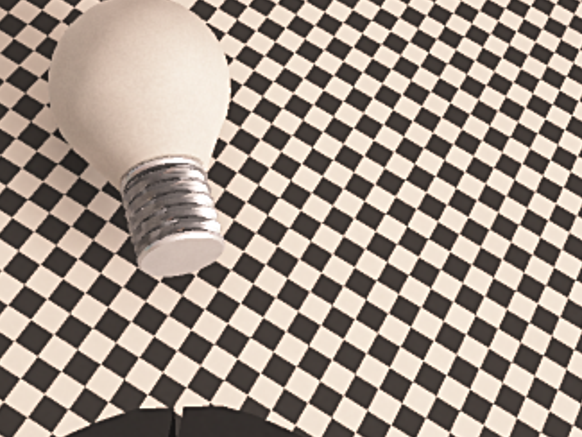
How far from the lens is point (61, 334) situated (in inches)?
11.07

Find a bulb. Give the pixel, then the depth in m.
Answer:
[147,120], 0.270 m

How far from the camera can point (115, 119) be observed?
27.1 cm

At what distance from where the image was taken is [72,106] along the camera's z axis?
276 mm

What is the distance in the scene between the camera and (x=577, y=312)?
33.0 centimetres

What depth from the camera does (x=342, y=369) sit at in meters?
0.298

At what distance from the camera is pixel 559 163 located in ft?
1.178

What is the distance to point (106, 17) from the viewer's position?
27.6cm

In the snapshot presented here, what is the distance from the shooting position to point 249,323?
298 millimetres
